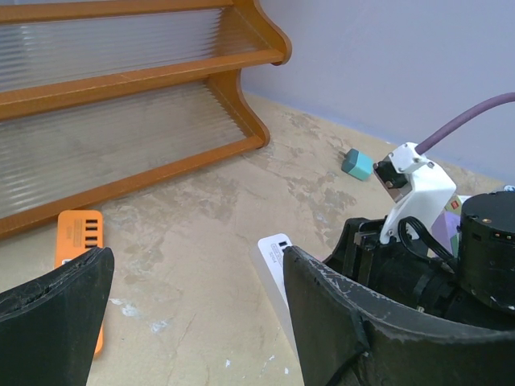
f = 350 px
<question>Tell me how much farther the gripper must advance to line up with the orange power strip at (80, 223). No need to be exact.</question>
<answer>16 cm in the pointing direction.</answer>
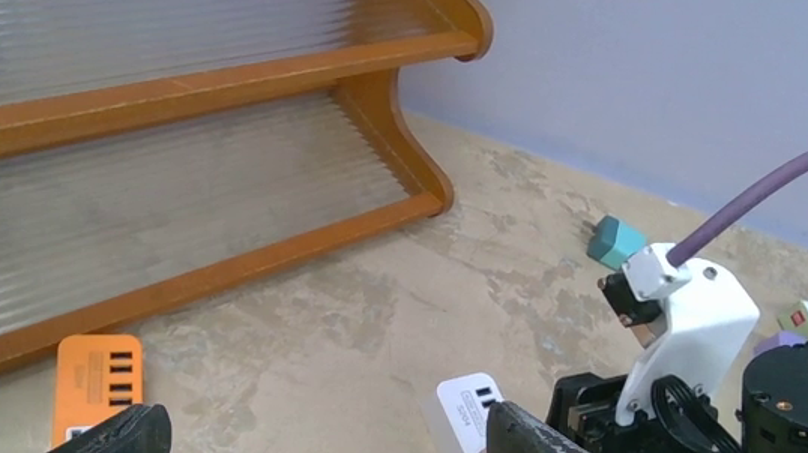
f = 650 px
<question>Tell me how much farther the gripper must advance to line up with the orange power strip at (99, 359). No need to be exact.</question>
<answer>16 cm in the pointing direction.</answer>
